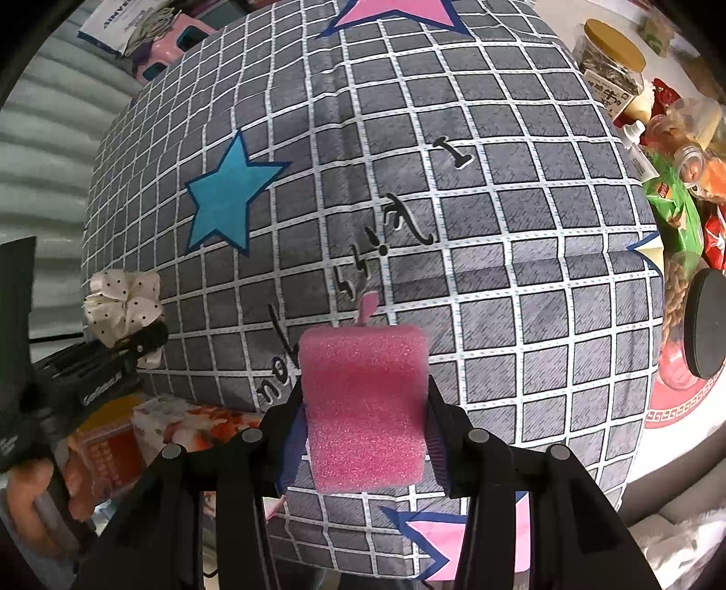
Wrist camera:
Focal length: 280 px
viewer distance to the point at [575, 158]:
14.6cm.
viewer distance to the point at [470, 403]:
17.8cm.
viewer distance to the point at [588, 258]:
15.0cm.
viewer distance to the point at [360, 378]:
9.8cm.
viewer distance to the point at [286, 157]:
20.4cm.
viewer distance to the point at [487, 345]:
17.3cm.
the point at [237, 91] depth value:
21.6cm.
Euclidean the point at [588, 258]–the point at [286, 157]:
24.9cm.
